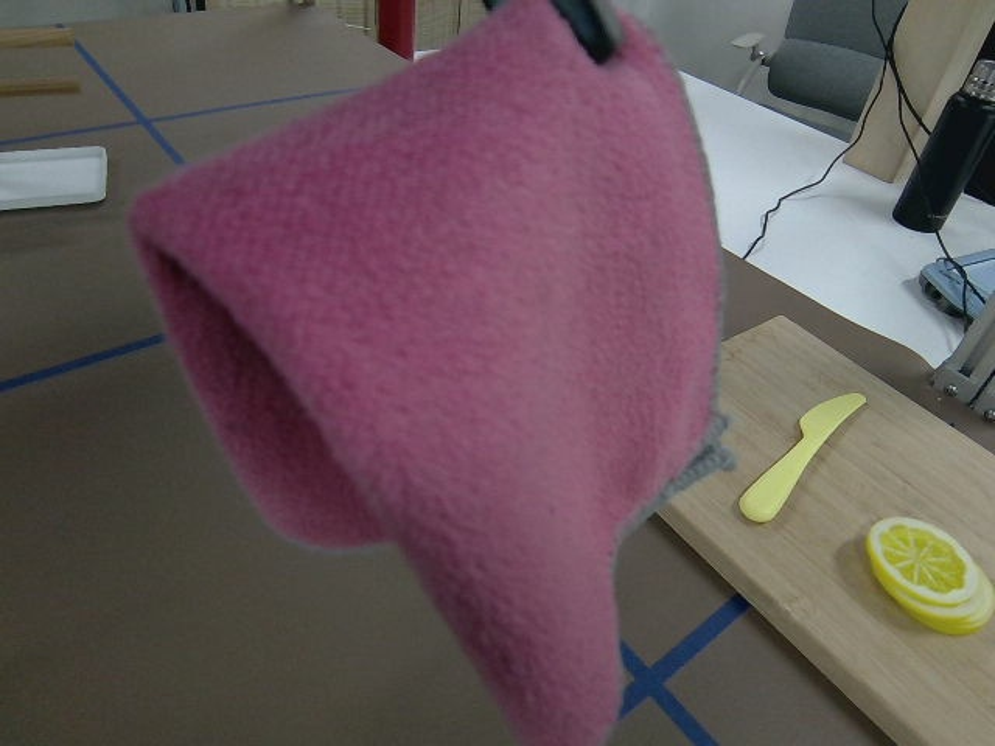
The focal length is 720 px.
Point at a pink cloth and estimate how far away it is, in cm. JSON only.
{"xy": [440, 294], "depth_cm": 10.6}
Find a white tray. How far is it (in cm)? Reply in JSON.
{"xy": [64, 174], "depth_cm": 71.1}
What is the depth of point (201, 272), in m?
0.10
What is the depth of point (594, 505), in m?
0.14
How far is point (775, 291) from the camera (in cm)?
67.6
